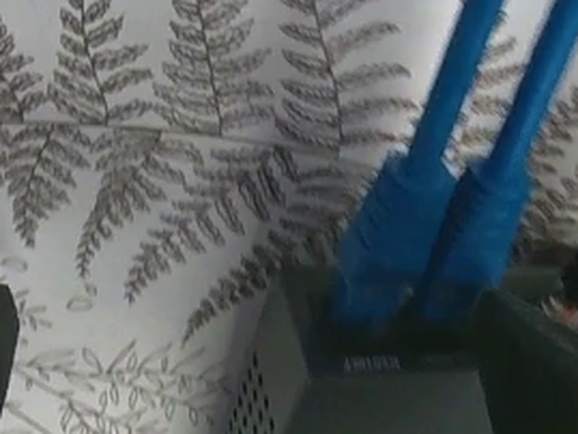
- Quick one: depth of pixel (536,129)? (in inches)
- Its depth is about 5.2 inches.
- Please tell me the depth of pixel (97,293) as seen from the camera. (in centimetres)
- Approximately 17.2 centimetres.
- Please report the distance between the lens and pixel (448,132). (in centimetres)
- Close to 12.8 centimetres.
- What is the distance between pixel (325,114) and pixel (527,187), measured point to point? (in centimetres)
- About 4.1 centimetres.
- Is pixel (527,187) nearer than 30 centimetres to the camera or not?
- yes
